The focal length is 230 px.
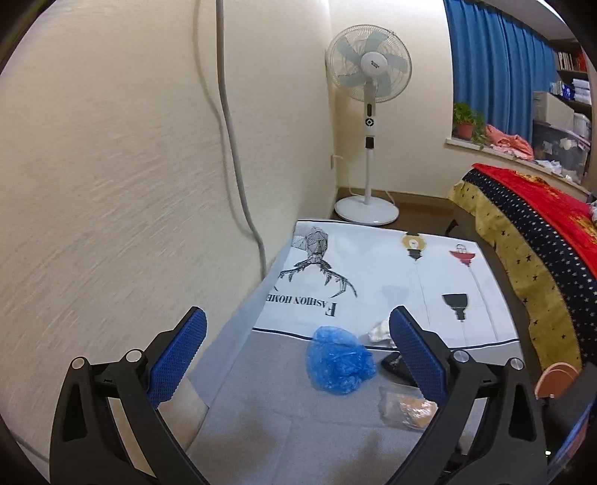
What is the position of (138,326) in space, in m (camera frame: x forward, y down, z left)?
(0.143, 0.067, 0.130)

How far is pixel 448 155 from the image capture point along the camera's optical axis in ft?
4.044

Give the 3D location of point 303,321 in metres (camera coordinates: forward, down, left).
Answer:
(0.355, 0.125, -0.007)

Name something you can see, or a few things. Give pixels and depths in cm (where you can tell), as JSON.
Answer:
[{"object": "blue bag", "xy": [338, 360], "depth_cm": 27.5}, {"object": "standing fan", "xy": [369, 108], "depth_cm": 103.6}, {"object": "white wad", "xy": [379, 330], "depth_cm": 30.3}, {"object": "clear packet", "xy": [405, 409]}]

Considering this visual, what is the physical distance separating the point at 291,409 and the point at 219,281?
187mm

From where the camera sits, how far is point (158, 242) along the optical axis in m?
0.167

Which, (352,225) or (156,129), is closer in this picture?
(156,129)

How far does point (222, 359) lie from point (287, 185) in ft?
1.206

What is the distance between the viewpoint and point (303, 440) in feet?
0.642

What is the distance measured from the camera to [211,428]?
0.662 ft

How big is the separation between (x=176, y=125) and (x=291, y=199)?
38.6cm

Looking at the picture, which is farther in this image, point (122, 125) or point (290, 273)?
point (290, 273)

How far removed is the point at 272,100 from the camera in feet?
1.160

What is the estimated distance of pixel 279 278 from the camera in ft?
1.466

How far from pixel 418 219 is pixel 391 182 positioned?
325 mm

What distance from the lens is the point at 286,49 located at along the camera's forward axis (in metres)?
0.367

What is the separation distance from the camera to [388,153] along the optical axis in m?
1.340

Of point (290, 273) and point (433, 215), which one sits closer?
point (290, 273)
